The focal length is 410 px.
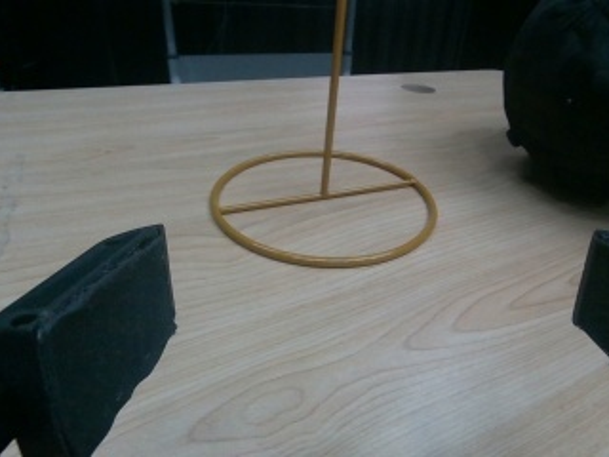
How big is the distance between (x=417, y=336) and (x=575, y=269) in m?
0.123

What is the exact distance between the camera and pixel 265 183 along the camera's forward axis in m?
0.319

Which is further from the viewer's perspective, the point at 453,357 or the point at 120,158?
the point at 120,158

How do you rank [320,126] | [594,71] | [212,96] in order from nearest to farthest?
1. [594,71]
2. [320,126]
3. [212,96]

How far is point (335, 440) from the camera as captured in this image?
15.1 cm

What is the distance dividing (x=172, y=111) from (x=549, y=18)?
361mm

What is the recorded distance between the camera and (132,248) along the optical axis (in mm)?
80

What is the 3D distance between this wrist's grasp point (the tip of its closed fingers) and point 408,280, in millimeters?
124

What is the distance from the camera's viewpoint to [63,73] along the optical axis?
170.2cm

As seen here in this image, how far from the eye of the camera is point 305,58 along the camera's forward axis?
1877 millimetres

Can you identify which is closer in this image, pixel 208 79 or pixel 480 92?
pixel 480 92

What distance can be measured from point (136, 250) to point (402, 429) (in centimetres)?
12.5

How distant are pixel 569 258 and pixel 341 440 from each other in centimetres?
19.3

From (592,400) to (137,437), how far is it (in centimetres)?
18.2

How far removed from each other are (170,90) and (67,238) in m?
0.326

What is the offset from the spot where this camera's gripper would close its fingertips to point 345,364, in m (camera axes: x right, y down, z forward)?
(0.000, 0.052, 0.067)

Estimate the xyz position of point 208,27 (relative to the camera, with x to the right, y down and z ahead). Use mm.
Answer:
(-410, -867, 1811)

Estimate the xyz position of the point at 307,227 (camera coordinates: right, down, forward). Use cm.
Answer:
(0.3, -0.1, 26.9)

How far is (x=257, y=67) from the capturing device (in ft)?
5.969

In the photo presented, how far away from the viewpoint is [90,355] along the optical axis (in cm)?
6.5

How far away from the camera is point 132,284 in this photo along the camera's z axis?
7.6cm

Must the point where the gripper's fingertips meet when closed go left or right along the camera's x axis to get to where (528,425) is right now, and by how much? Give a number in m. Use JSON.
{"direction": "right", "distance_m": 0.070}

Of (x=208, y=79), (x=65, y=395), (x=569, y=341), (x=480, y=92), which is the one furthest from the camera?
(x=208, y=79)

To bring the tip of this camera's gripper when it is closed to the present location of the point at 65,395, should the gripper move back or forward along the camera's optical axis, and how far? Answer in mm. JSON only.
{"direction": "back", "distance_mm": 53}

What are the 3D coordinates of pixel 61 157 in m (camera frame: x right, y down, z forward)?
(-0.196, -0.058, 0.349)

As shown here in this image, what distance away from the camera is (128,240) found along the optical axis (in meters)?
0.082

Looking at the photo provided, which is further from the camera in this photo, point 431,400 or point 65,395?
point 431,400
